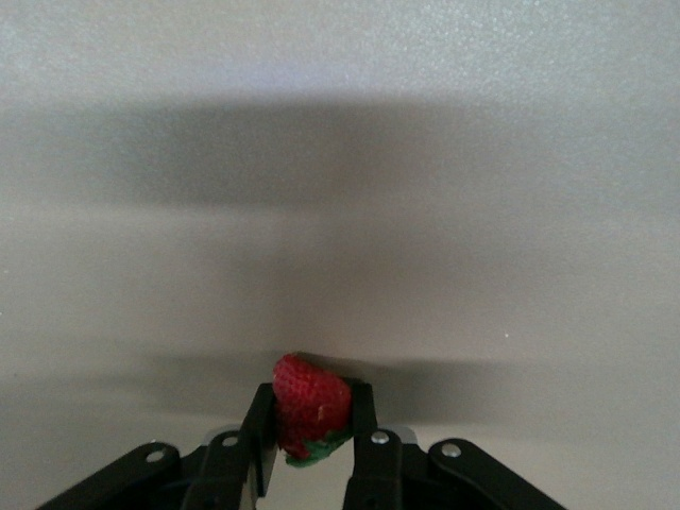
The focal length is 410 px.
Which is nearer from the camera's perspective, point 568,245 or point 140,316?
point 568,245

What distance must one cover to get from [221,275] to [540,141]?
109mm

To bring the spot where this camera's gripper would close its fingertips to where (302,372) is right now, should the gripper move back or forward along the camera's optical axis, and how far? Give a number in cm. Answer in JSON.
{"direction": "back", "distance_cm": 1.9}

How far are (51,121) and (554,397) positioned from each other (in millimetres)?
194

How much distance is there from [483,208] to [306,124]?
59mm

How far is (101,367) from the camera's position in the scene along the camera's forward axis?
164 millimetres

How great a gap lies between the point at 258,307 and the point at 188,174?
5.1 centimetres

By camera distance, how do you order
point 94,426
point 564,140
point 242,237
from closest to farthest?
point 564,140 → point 242,237 → point 94,426

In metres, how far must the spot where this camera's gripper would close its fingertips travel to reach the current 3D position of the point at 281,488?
0.050

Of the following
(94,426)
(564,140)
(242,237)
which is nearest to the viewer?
(564,140)

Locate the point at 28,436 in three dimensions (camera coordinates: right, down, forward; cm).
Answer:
(-14.2, 8.1, 18.4)

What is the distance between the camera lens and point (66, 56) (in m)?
0.120

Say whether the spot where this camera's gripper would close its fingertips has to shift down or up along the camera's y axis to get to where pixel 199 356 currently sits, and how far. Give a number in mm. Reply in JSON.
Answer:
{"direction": "up", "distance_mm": 21}

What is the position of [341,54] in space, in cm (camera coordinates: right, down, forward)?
(0.0, -5.6, 11.2)

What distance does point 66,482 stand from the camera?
195 mm

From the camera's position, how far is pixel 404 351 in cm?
14.8

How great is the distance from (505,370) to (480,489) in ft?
0.200

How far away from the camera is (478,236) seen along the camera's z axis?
0.423 feet

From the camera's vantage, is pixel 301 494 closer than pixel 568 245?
No

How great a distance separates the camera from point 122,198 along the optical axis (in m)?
0.135

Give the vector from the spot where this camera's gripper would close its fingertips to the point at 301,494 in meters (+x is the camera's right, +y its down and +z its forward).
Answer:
(-0.008, 0.047, 0.018)

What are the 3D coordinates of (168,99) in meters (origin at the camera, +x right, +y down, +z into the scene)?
(-0.052, -0.047, 0.121)

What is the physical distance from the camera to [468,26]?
107mm

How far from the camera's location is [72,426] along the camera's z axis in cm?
17.9

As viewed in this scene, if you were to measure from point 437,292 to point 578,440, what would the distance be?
0.085m

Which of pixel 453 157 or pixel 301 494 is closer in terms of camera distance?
pixel 453 157

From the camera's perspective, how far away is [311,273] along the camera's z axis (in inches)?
5.51
